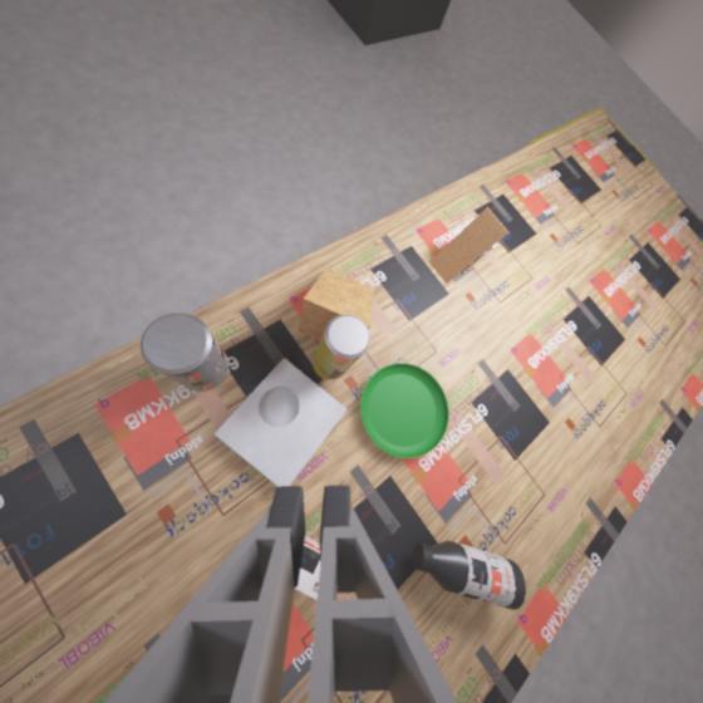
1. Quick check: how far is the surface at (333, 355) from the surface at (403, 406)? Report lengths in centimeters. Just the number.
18.2
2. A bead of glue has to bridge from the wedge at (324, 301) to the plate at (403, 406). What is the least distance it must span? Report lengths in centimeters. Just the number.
4.9
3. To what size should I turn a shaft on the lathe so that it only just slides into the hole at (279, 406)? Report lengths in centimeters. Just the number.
5.5
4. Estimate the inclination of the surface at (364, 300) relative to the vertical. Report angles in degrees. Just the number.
48
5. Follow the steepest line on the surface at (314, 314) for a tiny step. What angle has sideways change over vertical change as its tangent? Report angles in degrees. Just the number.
0
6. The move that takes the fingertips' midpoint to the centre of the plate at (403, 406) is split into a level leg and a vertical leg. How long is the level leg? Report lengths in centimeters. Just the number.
18.4
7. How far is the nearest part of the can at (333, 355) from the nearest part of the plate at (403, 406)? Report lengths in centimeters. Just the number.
3.6
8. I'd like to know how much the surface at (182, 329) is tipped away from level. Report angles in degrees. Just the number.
0
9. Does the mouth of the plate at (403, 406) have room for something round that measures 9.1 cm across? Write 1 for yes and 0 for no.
1
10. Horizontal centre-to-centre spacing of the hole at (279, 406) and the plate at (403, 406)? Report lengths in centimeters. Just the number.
18.7
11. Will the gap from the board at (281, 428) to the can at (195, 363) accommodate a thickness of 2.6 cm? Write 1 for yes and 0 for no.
1
